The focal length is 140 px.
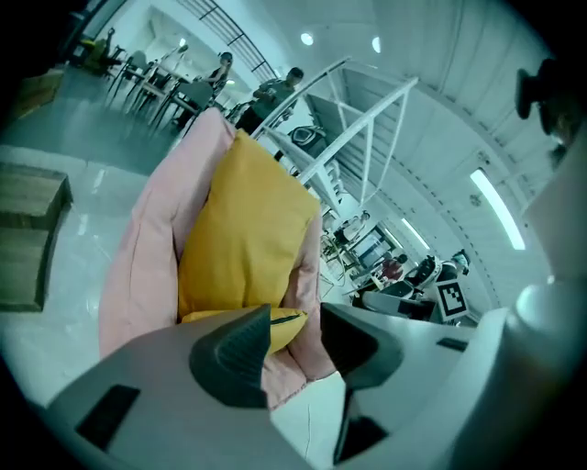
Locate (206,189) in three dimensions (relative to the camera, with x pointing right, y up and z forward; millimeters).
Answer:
(-203, 110, 288)

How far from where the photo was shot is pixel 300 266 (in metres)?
0.575

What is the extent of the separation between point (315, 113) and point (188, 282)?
4.617ft

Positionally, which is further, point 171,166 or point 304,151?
point 304,151

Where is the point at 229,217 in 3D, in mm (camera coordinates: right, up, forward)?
(-137, 42, 285)

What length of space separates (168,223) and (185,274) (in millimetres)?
116

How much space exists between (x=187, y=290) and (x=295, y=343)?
1.229 ft

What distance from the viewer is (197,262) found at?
26.6 centimetres

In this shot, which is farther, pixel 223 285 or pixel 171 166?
pixel 223 285

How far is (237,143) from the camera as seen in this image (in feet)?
0.972

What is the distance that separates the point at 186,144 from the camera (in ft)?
0.741

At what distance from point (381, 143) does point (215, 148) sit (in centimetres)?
162.4

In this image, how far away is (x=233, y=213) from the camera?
29.0cm

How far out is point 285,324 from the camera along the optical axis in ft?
1.095

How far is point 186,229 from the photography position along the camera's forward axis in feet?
0.887

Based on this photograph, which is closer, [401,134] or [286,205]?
[286,205]

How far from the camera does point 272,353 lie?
1.217 feet

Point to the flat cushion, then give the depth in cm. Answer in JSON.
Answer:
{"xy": [285, 326], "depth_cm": 33.3}
